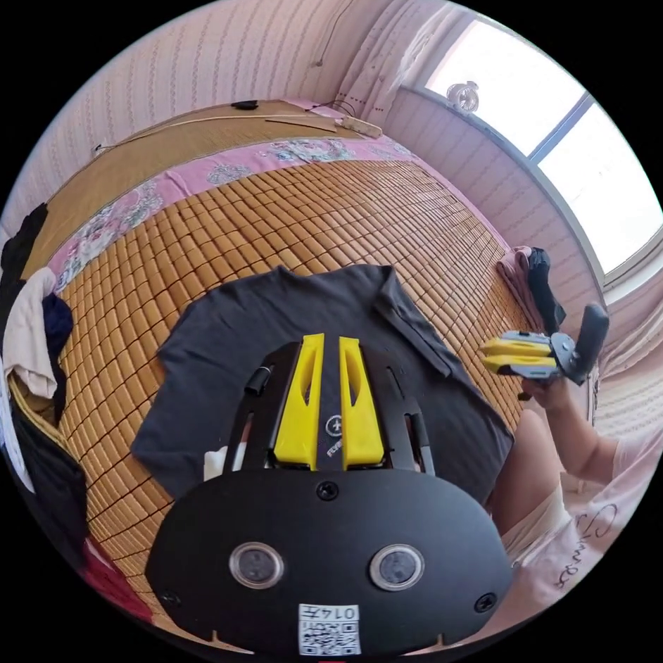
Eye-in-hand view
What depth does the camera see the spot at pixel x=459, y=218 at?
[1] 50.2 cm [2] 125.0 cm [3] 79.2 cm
1
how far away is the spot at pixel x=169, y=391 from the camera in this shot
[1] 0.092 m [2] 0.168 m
2
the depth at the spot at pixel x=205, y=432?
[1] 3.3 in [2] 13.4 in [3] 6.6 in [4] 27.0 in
3
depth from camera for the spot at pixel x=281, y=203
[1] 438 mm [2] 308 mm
2
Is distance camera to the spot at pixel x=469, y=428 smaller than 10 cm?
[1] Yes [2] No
2
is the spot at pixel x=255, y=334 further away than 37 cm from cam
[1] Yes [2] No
2
